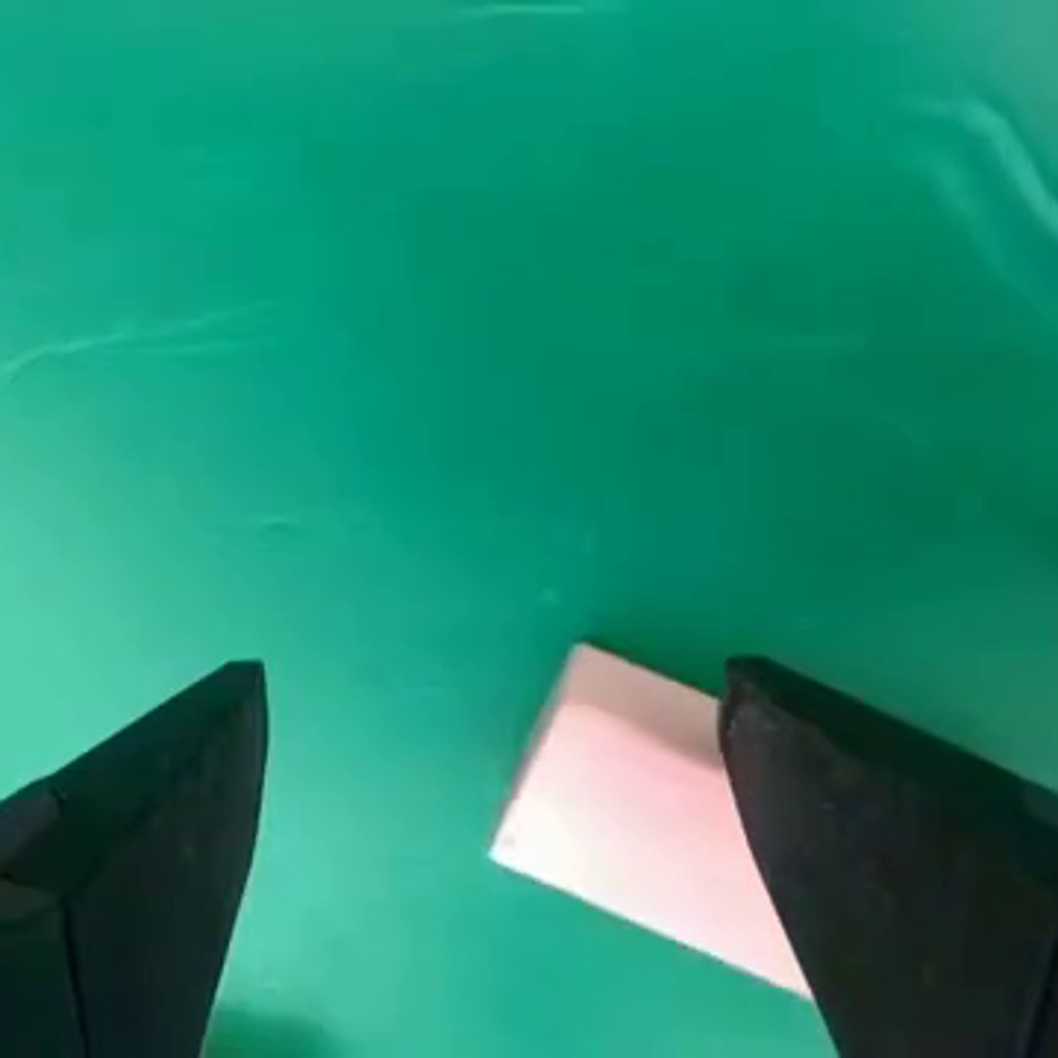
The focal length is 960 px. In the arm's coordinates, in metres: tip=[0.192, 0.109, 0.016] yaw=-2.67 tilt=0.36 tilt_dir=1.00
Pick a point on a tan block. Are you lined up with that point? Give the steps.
Tan block: pixel (653, 812)
Spot straight below the gripper: (529, 590)
Gap right in the image ≈ 0.020 m
Gap up in the image ≈ -0.019 m
Image right, in the arm's axes = (cos(yaw), sin(yaw)) = (cos(-2.67), sin(-2.67)) = (-0.891, -0.454)
Image up, in the arm's axes = (-sin(yaw), cos(yaw)) = (0.454, -0.891)
Move = gap right · image right + gap up · image up = 0.020 · (-0.891, -0.454) + (-0.019) · (0.454, -0.891) = (-0.026, 0.008) m
Goal = tip + move = (0.192, 0.109) + (-0.026, 0.008) = (0.166, 0.117) m
Length of the move = √((-0.026)² + 0.008²) = 0.027 m
Lined up (within 0.02 m)? 0.027 ≥ 0.02, so no
